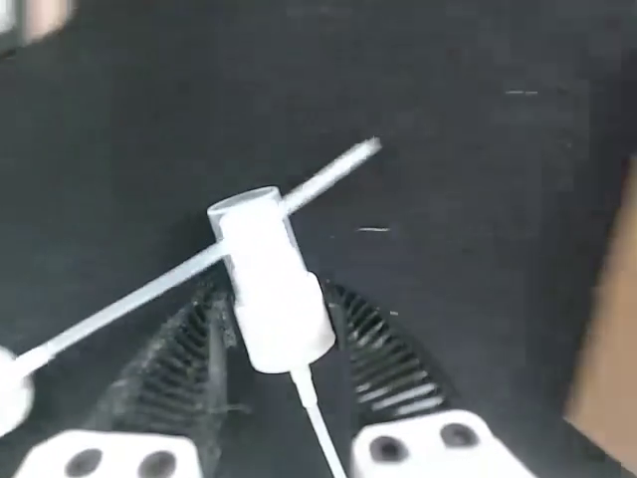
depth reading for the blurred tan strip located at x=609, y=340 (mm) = 180
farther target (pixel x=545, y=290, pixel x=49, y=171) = pixel x=545, y=290
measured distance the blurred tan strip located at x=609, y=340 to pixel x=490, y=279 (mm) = 62
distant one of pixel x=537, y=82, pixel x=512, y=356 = pixel x=512, y=356
